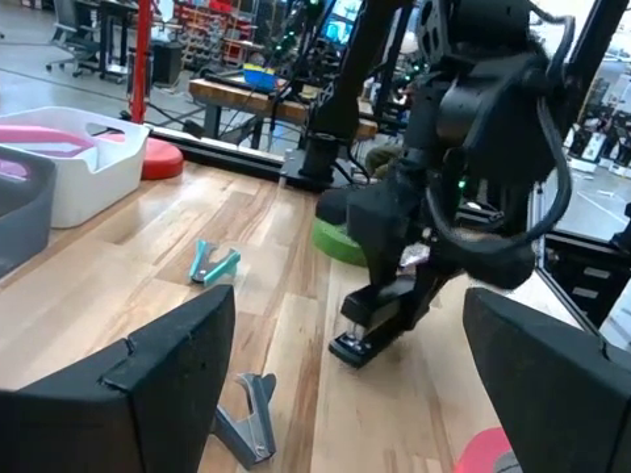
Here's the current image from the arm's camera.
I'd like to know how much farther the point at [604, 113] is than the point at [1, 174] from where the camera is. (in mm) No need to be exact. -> The gap is 3426 mm.
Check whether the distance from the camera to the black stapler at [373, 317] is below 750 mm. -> Yep.
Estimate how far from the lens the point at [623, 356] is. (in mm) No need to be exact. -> About 69 mm.
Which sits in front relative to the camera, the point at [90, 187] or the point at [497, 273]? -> The nearer one is the point at [497, 273].
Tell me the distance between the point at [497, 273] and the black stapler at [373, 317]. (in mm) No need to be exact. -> Around 98 mm.
